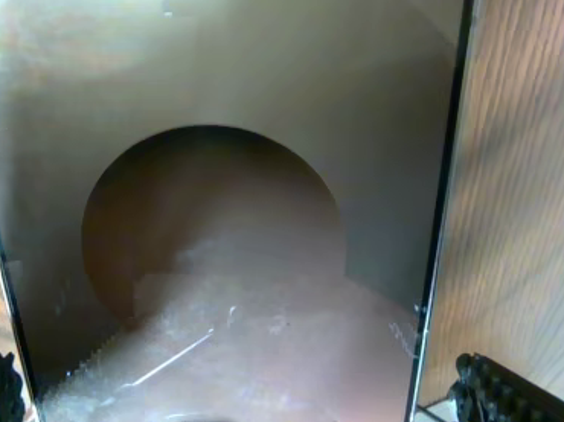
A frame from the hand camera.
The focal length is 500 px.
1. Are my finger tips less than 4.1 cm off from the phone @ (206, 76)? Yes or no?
no
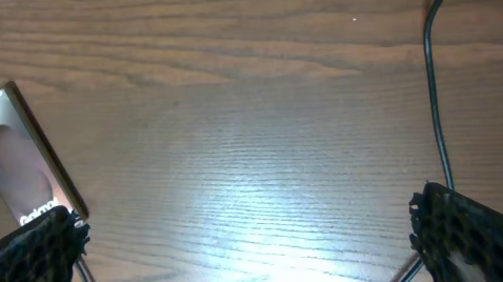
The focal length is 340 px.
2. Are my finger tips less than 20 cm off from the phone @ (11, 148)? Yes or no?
no
